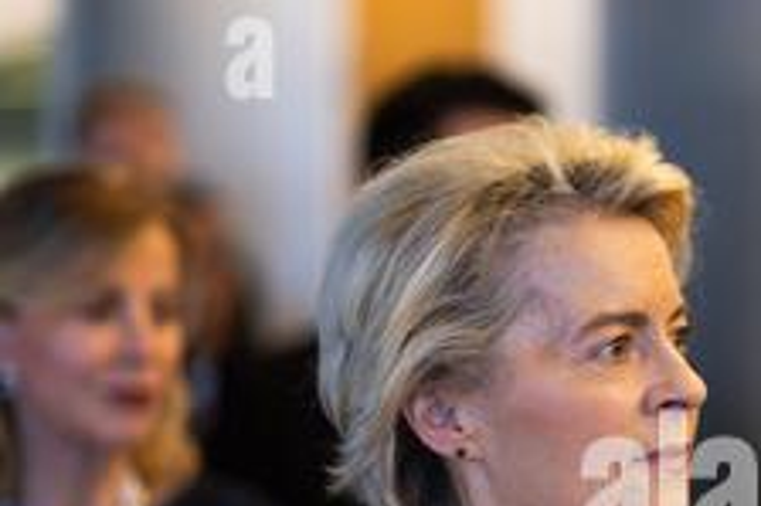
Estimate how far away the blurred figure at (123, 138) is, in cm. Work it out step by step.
Opposite edges: (74, 136), (181, 136)
True size ≈ 17.8 cm
Size in the image = 181 - 74 = 107 px
Focal length ≈ 5350 px
Depth = focal length × true size / size in the image = 5350 × 17.8 / 107 = 890.0 cm
